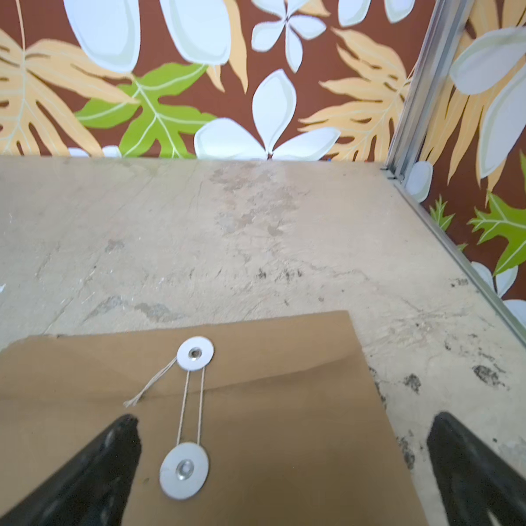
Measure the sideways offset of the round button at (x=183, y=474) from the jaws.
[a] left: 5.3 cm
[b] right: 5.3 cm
a
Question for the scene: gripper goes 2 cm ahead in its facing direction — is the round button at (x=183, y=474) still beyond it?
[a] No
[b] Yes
b
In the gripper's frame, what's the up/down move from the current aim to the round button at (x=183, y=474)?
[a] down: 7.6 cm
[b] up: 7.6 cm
a
